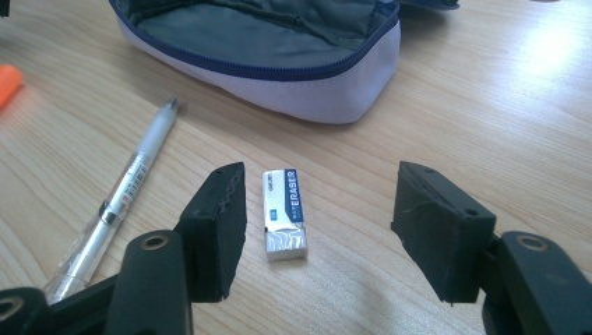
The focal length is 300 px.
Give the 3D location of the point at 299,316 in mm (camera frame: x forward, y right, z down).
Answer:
(120, 2, 59)

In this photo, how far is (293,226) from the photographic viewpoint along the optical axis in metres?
0.132

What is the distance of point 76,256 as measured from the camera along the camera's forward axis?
0.427ft

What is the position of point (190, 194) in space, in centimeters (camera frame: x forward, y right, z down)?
(15.9, -5.5, 1.4)

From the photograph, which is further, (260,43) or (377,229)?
(260,43)

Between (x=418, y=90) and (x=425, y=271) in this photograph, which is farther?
(x=418, y=90)

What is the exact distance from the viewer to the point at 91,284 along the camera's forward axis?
132 mm

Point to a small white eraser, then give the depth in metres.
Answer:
[284, 214], 0.136 metres

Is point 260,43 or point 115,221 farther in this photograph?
point 260,43

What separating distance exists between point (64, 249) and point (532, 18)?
0.380m

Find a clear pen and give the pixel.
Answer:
(123,203)

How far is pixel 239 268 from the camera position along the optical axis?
0.436ft

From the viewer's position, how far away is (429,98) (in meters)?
0.200

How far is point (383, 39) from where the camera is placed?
178mm

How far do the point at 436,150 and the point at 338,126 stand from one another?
5.7cm

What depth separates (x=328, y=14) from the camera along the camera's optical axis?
0.243 m

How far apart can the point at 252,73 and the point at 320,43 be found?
0.100 meters

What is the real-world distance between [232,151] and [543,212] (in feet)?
0.530

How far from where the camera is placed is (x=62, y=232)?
0.486 feet
